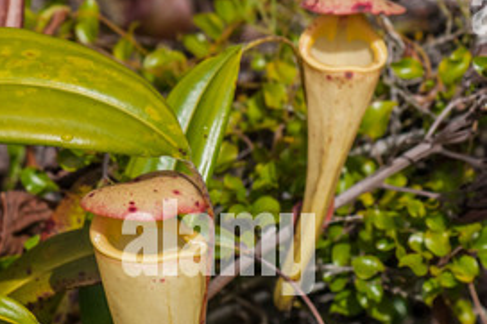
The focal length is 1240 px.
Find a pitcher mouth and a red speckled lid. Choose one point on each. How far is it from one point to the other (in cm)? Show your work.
Pitcher mouth: at (147, 240), depth ≈ 45.0 cm
Red speckled lid: at (147, 197), depth ≈ 43.4 cm
Difference across the image ≈ 1.5 cm
Depth difference = 45.0 - 43.4 = 1.6 cm
Total distance = sqrt(difference across the image^2 + depth difference^2) = sqrt(1.5^2 + 1.6^2) = 2.2 cm
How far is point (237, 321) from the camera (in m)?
0.707
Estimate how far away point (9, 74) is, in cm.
46.7
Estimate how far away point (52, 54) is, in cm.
47.6
